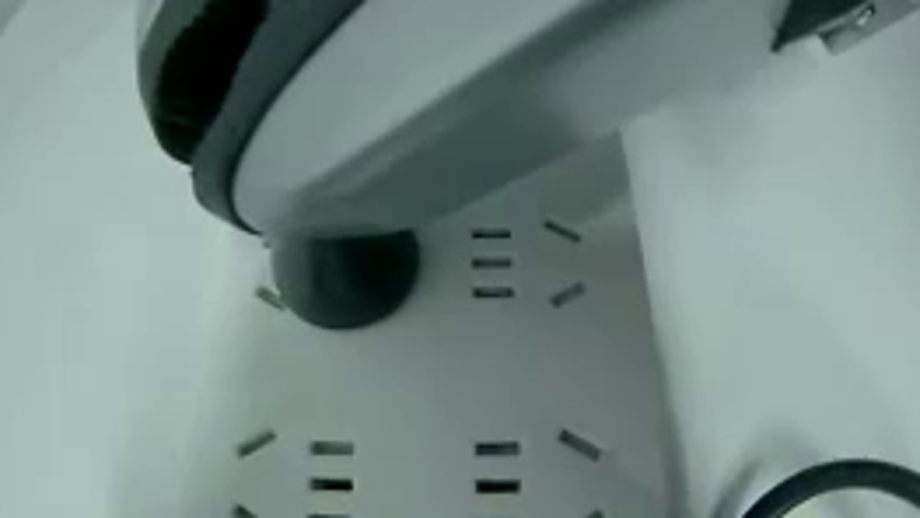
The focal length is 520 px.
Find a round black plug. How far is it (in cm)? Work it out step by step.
Position in the image: (348, 278)
Edge pixels: (275, 276), (415, 283)
Apparent size = sqrt((415 - 275)^2 + (283 - 276)^2) = 140 px
True size: about 2.9 cm
Distance from the camera = focal length * true size / apparent size = 520 * 2.9 / 140 = 10.8 cm
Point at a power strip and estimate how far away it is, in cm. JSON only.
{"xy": [411, 491], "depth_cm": 9.6}
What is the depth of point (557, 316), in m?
0.105
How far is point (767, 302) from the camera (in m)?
0.123
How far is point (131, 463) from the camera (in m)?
0.118
